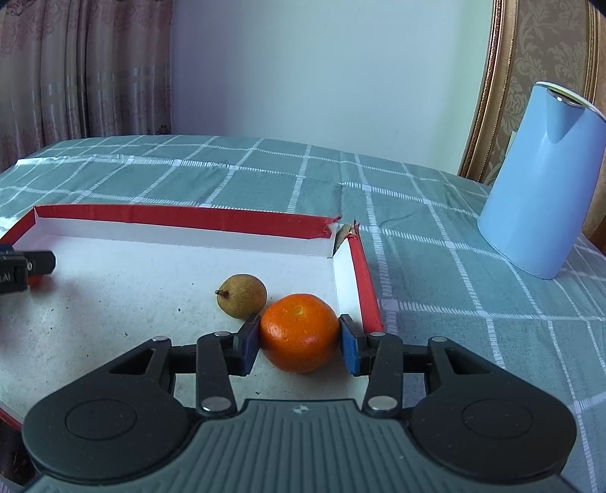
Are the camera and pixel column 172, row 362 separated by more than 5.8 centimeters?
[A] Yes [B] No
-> [A]
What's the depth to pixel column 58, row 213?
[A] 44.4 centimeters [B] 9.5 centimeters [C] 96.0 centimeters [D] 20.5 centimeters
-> [D]
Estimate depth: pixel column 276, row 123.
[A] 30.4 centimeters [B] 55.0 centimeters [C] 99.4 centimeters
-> [C]
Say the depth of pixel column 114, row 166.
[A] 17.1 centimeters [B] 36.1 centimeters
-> [B]
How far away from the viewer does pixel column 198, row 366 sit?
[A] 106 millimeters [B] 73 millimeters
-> [B]
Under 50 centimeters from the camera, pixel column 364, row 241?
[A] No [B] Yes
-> [B]
